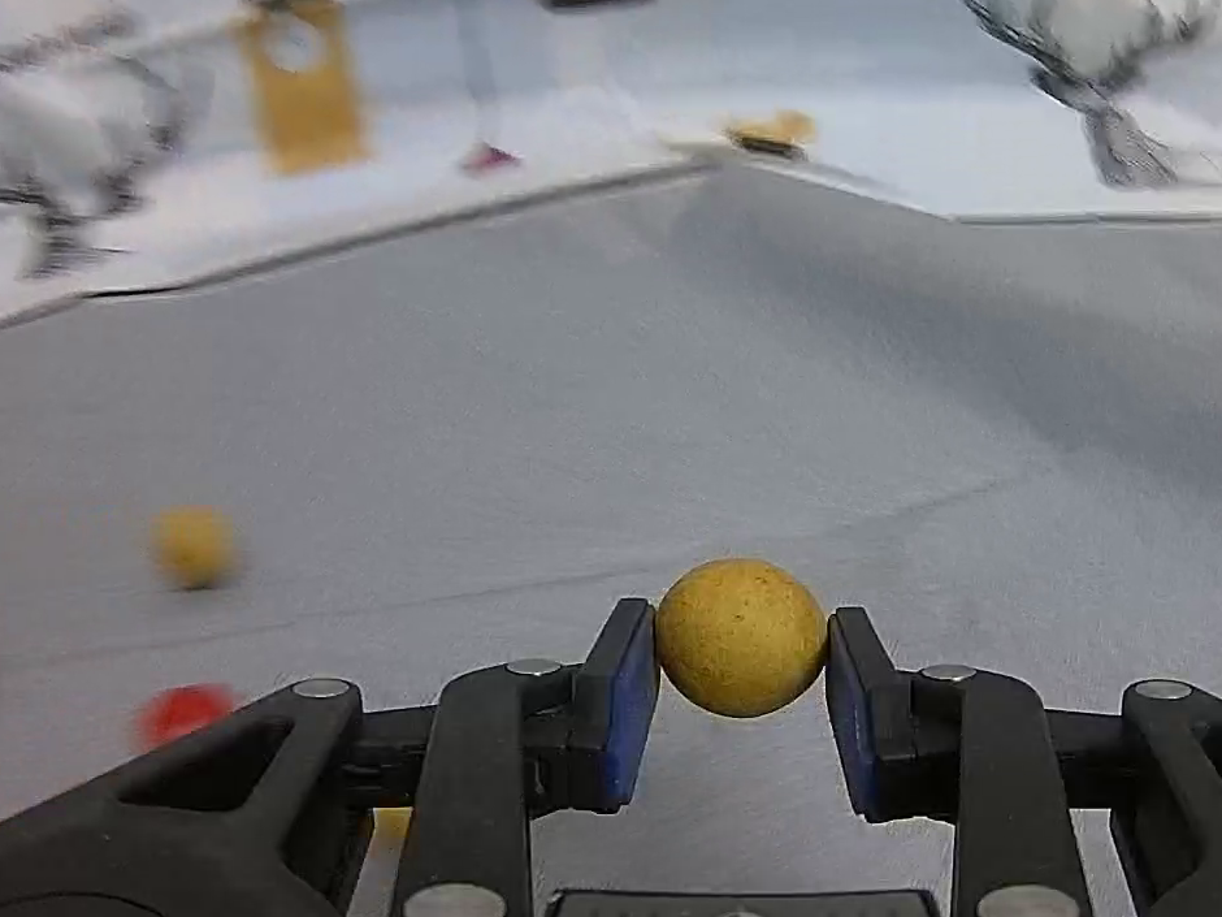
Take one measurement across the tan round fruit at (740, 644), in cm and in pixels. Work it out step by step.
True span: about 2.2 cm
Endpoints: (740, 558), (740, 717)
Span in pixels = 717 - 558 = 159 px
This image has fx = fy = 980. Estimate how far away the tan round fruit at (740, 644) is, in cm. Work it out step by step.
Distance = focal length * true span / span in pixels = 980 * 2.2 / 159 = 13.6 cm
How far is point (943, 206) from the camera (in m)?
0.47
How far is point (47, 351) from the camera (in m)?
0.38
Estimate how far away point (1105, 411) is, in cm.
34.0
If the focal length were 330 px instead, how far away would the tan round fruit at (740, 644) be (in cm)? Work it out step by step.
Distance = focal length * true span / span in pixels = 330 * 2.2 / 159 = 4.6 cm
